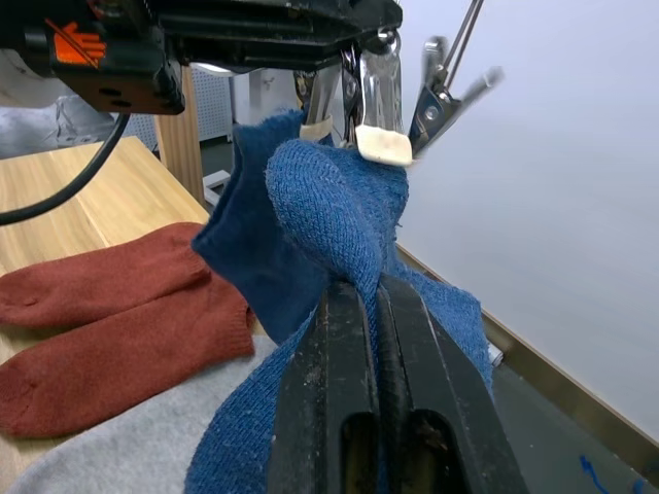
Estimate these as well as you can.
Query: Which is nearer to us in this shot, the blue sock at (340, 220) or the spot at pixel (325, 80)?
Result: blue sock at (340, 220)
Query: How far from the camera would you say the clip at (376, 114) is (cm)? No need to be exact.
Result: 13
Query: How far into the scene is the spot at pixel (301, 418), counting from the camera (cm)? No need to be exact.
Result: 6
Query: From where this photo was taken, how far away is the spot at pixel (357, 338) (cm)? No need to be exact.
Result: 7
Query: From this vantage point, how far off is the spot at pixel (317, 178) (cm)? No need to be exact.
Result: 10
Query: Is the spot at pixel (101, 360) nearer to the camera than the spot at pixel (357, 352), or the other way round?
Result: spot at pixel (357, 352)
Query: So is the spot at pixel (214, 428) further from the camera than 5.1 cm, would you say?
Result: yep
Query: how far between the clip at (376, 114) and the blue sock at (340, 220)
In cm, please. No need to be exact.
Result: 5
